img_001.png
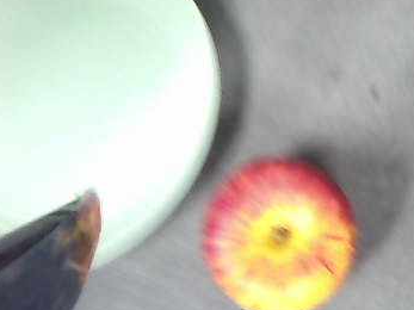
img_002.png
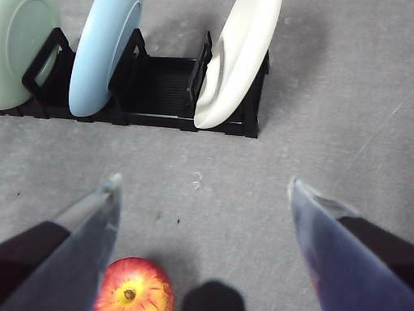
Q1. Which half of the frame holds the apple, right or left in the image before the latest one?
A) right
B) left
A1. A

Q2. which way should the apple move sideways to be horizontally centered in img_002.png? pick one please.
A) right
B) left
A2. A

